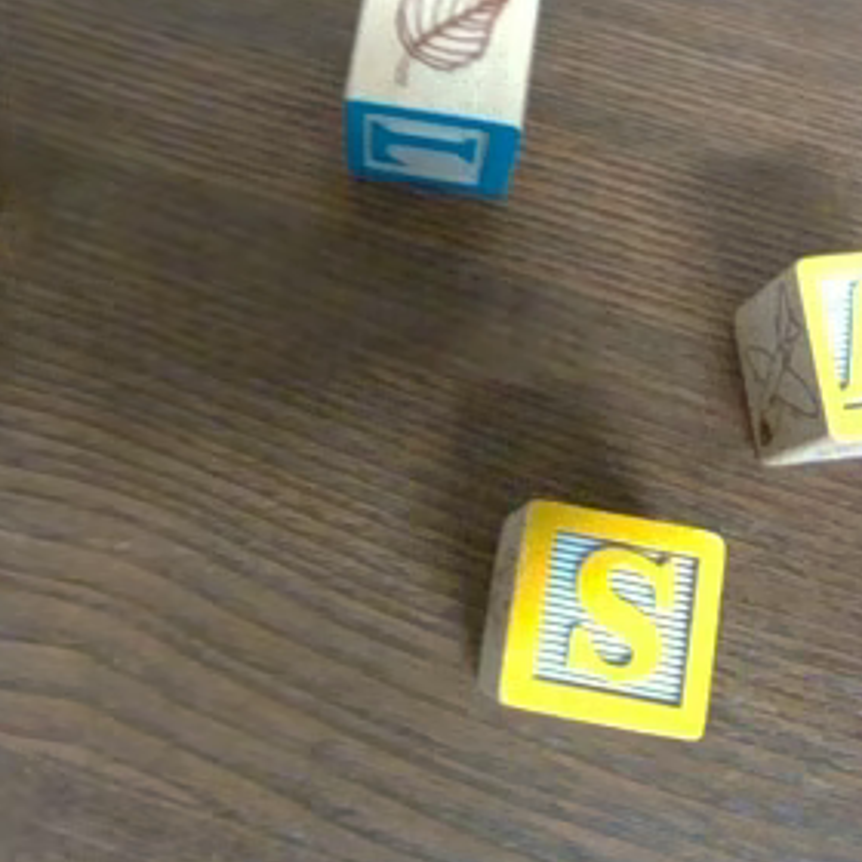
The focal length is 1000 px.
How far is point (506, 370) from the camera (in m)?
0.190
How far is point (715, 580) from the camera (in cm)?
15.0
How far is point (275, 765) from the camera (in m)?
0.171
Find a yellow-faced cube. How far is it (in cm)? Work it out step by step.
Location: (598, 654)
Edge pixels: (587, 718), (624, 515)
Apparent size = sqrt((624 - 587)^2 + (718 - 515)^2) = 206 px
Real size: about 3.0 cm
Distance = focal length * real size / apparent size = 1000 * 3.0 / 206 = 14.6 cm
